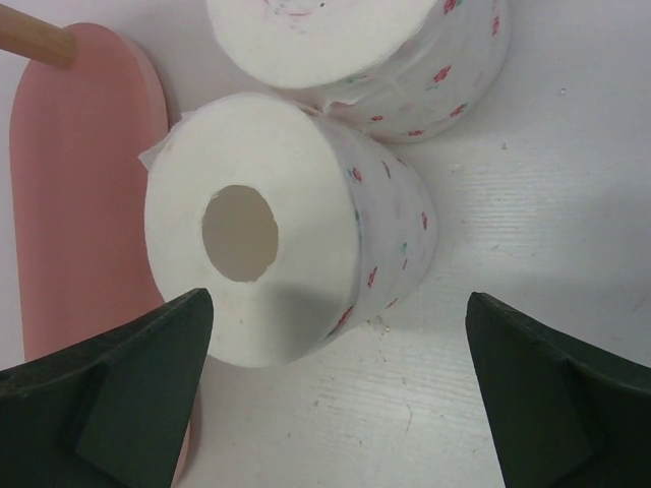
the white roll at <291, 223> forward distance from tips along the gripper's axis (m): 0.03
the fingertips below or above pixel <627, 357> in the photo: above
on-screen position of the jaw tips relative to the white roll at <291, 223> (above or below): below
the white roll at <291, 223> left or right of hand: left
